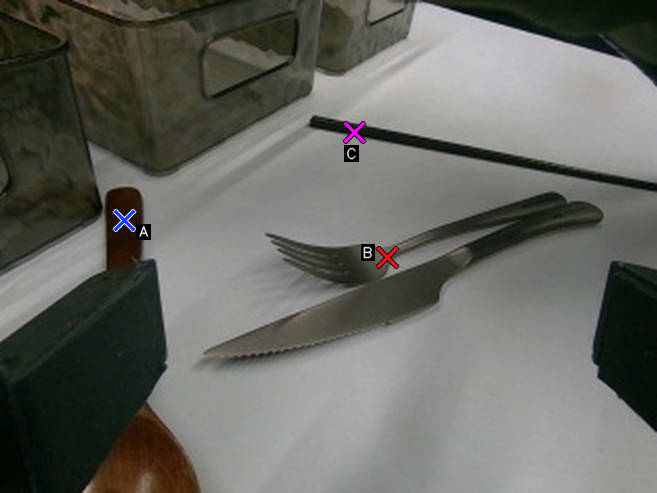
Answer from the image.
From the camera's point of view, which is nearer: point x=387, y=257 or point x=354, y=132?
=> point x=387, y=257
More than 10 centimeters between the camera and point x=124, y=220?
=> yes
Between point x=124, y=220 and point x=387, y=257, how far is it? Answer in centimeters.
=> approximately 12.0 centimeters
